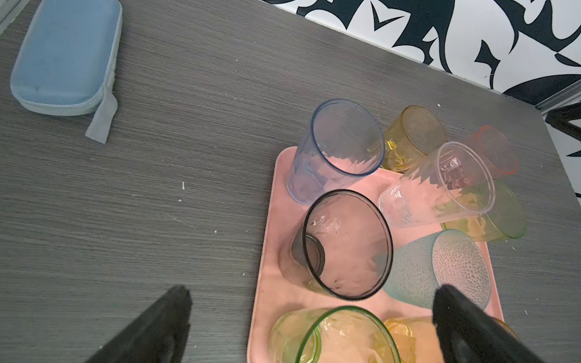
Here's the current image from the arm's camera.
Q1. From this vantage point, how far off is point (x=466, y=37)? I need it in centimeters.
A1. About 54.0 centimeters.

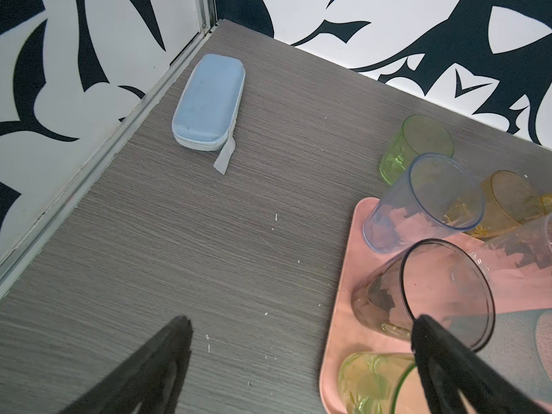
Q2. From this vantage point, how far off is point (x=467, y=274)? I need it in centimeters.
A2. About 19.4 centimeters.

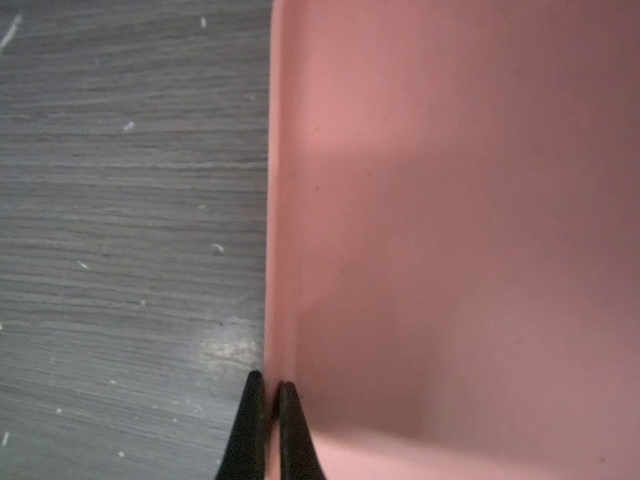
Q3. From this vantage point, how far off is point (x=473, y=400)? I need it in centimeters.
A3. About 9.0 centimeters.

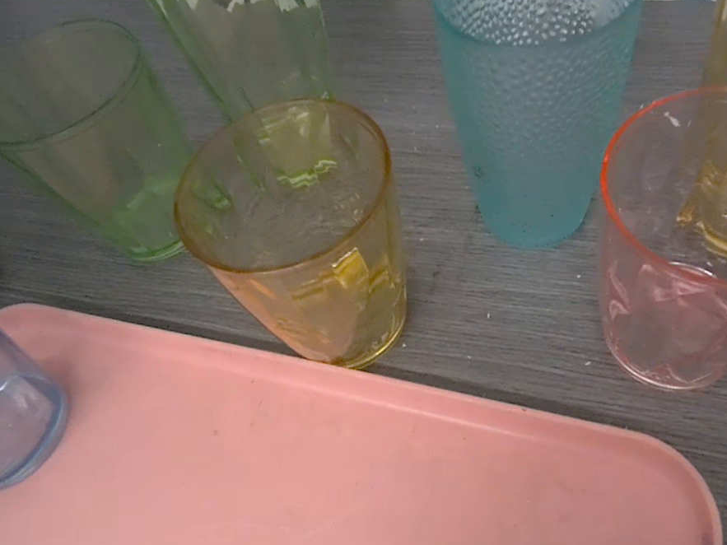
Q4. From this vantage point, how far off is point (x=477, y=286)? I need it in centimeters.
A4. About 28.1 centimeters.

